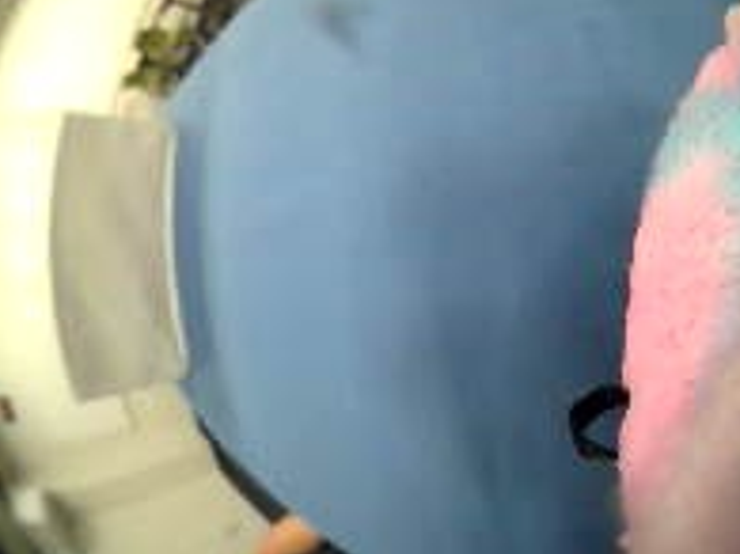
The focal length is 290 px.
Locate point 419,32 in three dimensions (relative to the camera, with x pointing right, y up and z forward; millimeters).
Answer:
(22, 108, 100)

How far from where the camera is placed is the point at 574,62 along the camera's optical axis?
6.9cm

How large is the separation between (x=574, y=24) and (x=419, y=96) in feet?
0.229

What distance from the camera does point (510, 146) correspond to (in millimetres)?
91

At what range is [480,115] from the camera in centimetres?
9.5

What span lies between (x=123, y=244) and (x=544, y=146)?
375mm

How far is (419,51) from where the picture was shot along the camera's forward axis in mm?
103

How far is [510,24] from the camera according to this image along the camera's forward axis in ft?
0.255

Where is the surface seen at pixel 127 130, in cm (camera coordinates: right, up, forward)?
(-28.3, 14.9, 24.8)

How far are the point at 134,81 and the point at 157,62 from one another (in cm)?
29.7

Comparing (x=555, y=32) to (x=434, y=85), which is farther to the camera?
(x=434, y=85)

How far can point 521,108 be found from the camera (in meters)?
0.085

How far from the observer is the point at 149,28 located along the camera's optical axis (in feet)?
4.897

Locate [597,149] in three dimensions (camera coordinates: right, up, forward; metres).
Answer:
(0.075, 0.038, 0.074)

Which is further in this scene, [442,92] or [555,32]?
[442,92]

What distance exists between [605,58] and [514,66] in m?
0.034

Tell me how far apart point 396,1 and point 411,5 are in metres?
0.011

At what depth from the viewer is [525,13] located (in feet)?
0.239

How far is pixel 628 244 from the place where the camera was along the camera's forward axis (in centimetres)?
7.4

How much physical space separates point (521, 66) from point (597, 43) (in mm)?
30
